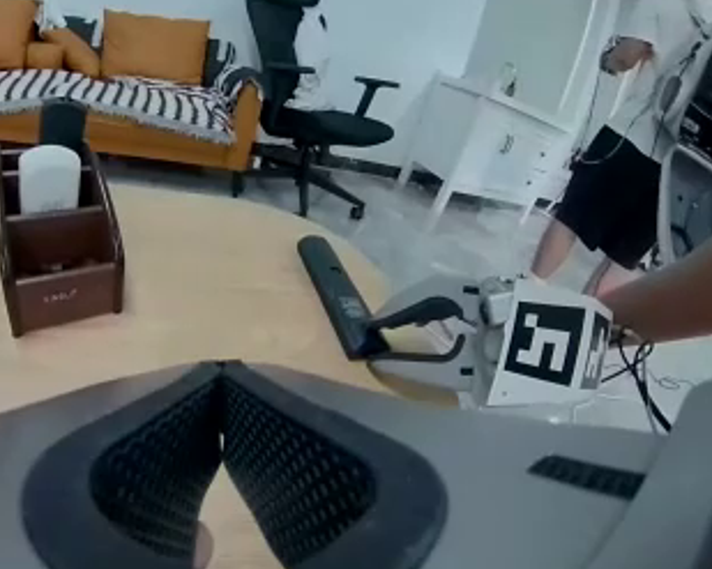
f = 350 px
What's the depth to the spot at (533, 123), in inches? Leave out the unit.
86.0
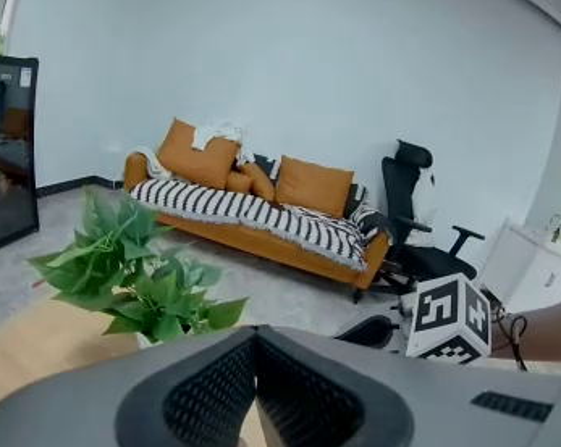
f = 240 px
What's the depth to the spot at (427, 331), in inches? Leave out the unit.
8.6
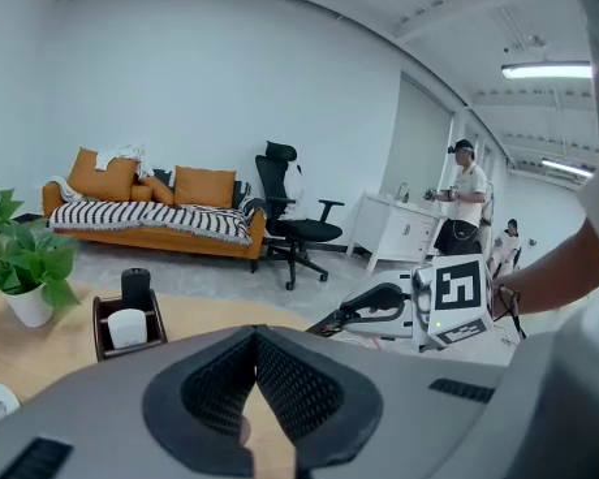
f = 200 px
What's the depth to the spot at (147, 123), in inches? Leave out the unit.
49.1
